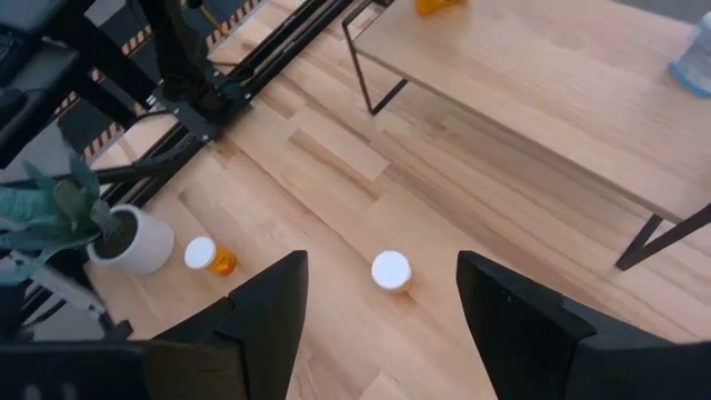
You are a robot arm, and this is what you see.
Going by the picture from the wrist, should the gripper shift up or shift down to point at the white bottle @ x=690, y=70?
Up
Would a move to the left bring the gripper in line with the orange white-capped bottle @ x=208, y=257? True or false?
True
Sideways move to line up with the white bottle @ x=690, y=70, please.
Right by 29.5 cm
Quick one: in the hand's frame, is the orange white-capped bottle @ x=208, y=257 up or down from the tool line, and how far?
Down by 18.3 cm
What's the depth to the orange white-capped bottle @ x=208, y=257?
Around 48.2 cm
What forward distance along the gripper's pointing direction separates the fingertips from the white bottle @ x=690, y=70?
Around 25.0 cm
